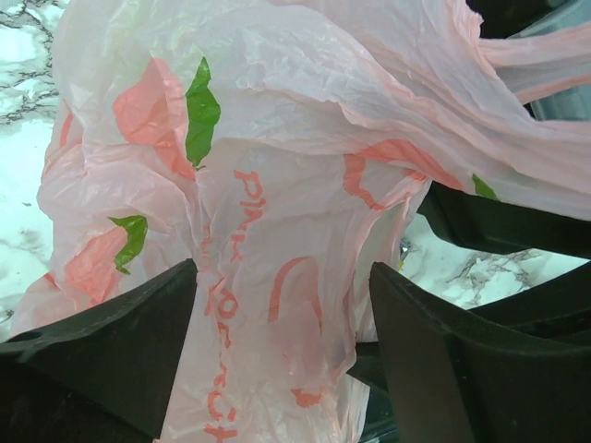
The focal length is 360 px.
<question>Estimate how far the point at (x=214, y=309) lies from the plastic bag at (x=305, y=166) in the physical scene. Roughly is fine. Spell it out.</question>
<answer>Eight centimetres</answer>
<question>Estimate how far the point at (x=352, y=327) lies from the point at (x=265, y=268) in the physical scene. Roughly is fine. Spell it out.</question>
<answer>Five centimetres</answer>
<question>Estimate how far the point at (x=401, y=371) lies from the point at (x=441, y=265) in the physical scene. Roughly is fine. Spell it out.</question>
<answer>Thirty centimetres</answer>
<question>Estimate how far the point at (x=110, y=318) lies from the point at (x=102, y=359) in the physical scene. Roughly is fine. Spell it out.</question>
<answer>One centimetre</answer>
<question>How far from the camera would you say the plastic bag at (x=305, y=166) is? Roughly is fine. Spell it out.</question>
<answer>Sixteen centimetres</answer>
